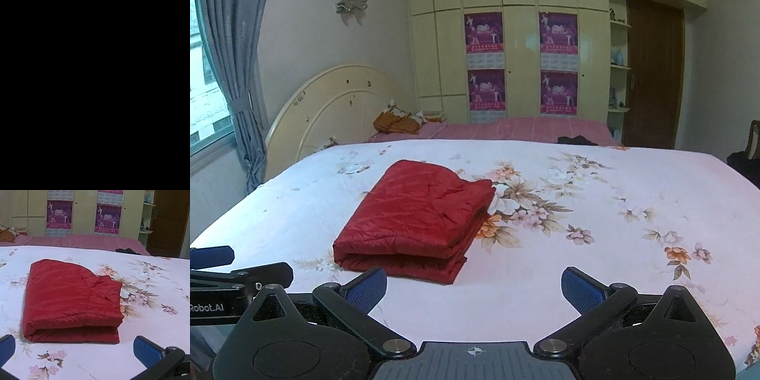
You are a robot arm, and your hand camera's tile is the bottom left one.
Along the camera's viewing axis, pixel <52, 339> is 0.36 metres out.
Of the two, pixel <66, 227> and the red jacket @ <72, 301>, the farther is pixel <66, 227>.
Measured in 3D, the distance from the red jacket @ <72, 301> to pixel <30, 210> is 2.53 metres.
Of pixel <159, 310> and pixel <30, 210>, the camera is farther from pixel <30, 210>.
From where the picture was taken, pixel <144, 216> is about 3.08 metres away.
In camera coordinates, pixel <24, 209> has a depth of 2.43 metres.
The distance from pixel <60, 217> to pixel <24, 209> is 0.55 metres.
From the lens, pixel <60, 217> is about 2.58 metres away.
